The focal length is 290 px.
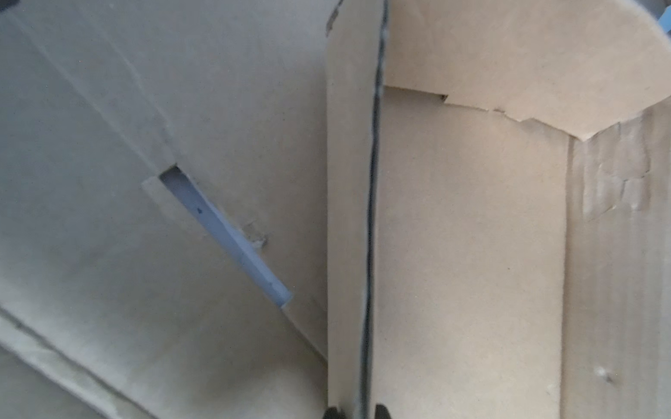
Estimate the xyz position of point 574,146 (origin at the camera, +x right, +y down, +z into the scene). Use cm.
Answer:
(15.2, -3.7, 18.1)

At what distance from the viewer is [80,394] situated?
0.089m

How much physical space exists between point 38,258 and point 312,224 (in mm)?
83

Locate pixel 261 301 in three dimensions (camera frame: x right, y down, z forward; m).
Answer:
(-0.028, 0.033, 0.108)

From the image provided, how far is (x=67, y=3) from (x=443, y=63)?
0.406 feet

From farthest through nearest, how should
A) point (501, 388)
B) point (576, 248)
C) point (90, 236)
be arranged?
point (576, 248)
point (501, 388)
point (90, 236)

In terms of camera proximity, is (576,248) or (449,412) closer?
(449,412)

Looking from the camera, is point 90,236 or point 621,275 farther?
point 621,275

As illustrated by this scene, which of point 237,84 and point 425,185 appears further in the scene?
point 425,185

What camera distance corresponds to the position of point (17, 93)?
0.308ft

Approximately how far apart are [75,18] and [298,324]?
115mm

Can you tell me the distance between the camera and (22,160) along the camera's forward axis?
0.092m

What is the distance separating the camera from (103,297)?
0.094 metres

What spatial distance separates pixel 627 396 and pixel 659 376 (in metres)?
0.020

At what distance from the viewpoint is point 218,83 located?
112mm

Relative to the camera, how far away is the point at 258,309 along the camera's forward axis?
10.8 cm

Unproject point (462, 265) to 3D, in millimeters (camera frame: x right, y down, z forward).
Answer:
(67, 28, 147)

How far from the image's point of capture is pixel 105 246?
0.314 feet

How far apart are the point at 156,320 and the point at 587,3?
175mm

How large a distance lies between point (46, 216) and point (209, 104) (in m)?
0.058

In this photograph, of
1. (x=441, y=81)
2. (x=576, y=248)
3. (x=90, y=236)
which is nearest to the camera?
(x=90, y=236)

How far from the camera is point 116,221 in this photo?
9.7 cm

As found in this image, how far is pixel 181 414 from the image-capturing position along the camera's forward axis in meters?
0.096
